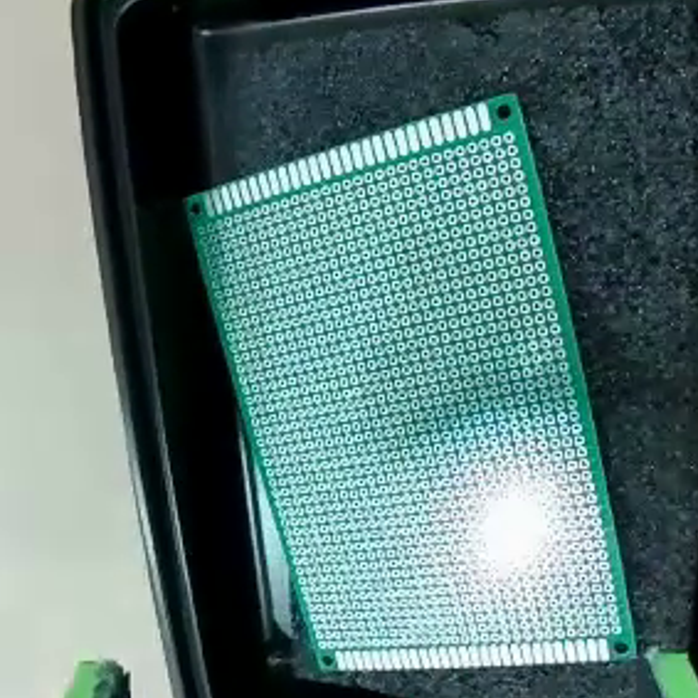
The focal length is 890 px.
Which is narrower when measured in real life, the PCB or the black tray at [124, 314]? the PCB
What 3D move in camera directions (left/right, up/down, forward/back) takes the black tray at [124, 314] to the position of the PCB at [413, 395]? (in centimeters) 6.2 cm to the right, 1.8 cm down, 0.1 cm forward
